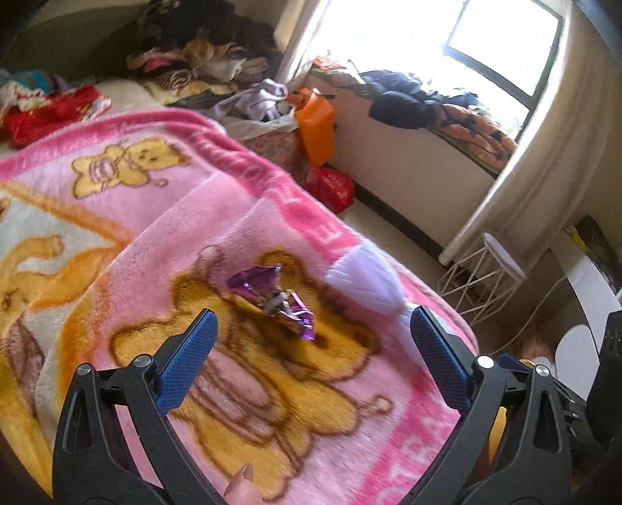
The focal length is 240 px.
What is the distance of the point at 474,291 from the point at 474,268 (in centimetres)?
31.0

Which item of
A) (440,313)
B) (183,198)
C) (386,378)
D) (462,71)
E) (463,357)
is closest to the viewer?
(463,357)

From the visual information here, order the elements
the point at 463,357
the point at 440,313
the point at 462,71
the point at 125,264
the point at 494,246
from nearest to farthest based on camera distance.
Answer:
1. the point at 463,357
2. the point at 125,264
3. the point at 440,313
4. the point at 494,246
5. the point at 462,71

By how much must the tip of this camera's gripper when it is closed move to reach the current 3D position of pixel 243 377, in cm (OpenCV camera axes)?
(-5.0, 6.1, 2.3)

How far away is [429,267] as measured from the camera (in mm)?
1309

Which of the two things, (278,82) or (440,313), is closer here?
(440,313)

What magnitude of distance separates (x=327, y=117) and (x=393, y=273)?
1.264 metres

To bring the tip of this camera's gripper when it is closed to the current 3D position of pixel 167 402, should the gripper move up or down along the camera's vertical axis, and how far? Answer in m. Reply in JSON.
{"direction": "down", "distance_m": 0.017}

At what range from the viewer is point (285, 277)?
23.8 cm

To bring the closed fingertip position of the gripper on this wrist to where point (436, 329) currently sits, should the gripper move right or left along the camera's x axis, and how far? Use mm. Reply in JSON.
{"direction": "right", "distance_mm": 54}

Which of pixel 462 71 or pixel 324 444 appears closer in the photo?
pixel 324 444

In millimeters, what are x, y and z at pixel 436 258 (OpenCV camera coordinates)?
(807, 72, 1396)

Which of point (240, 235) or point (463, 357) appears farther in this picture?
point (240, 235)

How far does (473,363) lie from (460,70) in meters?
2.297

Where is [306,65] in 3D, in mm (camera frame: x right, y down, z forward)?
(-35, -1284, 1336)

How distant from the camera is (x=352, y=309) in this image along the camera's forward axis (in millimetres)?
246

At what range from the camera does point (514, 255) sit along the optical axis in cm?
85.3

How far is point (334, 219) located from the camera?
352 mm

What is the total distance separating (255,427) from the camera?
5.05 inches

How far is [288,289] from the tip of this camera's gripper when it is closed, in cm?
10.1

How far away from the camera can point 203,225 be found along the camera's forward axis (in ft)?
0.761

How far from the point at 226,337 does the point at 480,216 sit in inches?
46.84

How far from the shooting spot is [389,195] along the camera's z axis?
1.455m

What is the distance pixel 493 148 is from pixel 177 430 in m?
1.516

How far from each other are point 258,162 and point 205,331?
32.5 centimetres

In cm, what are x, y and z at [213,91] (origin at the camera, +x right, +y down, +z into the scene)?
(-60.5, -96.6, 116.2)

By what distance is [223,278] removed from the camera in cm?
21.0
